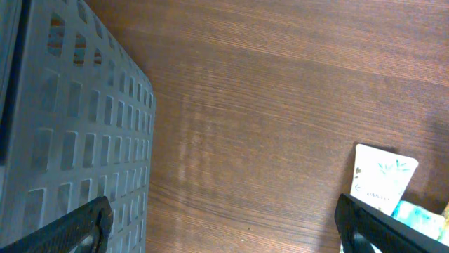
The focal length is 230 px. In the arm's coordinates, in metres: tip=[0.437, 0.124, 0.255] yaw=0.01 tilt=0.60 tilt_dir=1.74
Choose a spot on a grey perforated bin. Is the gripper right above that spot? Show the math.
Grey perforated bin: pixel (80, 137)
Spot straight below the gripper: (242, 171)
Offset right in the picture ~ -0.115 m
Offset up in the picture ~ 0.035 m
Picture right, in the arm's axes = (cos(yaw), sin(yaw)) = (cos(0.01), sin(0.01)) = (1.000, 0.010)
Picture up, in the arm's axes = (-sin(yaw), cos(yaw)) = (-0.010, 1.000)
Move = offset right * picture right + offset up * picture up = -0.115 * (1.000, 0.010) + 0.035 * (-0.010, 1.000) = (-0.115, 0.034) m
New position = tip + move = (0.437, 0.124) + (-0.115, 0.034) = (0.322, 0.158) m
Distance to move = sqrt((-0.115)**2 + 0.034**2) = 0.120 m
Lined up (within 0.02 m)? 0.120 >= 0.02, so no
